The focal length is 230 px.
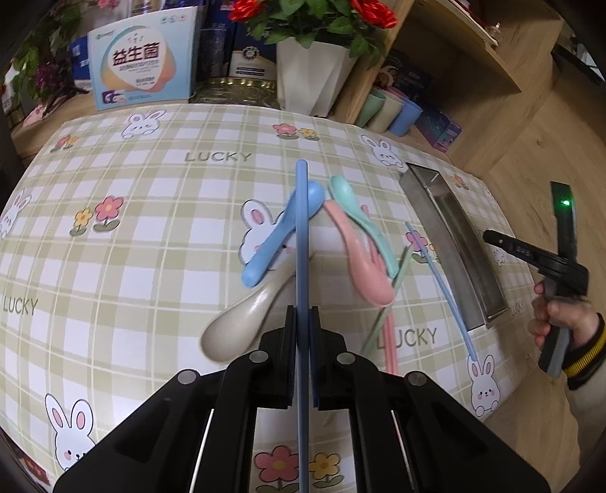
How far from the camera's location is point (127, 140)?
0.263m

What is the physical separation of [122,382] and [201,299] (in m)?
0.111

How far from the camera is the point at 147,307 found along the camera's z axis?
6.72 inches

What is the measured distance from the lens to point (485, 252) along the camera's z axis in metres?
0.292

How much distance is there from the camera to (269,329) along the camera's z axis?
19.4cm

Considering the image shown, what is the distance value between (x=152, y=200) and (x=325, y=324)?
0.762 feet

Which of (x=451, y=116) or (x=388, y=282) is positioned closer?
(x=388, y=282)

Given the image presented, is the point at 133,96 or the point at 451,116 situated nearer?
the point at 133,96

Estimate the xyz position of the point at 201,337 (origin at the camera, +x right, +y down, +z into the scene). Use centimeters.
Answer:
(-7.4, 6.3, 15.4)

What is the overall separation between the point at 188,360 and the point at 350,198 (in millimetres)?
257

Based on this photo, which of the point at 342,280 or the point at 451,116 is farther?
the point at 451,116

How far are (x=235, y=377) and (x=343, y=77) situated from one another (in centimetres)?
50.6

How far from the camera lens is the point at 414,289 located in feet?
0.855

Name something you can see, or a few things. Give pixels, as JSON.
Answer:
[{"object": "blue chopstick", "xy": [301, 228]}]

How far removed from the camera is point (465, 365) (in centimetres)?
22.2

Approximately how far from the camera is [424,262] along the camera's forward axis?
288 millimetres

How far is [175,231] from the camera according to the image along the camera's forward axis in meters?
0.216

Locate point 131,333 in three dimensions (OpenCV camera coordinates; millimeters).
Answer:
(-148, 70, 154)
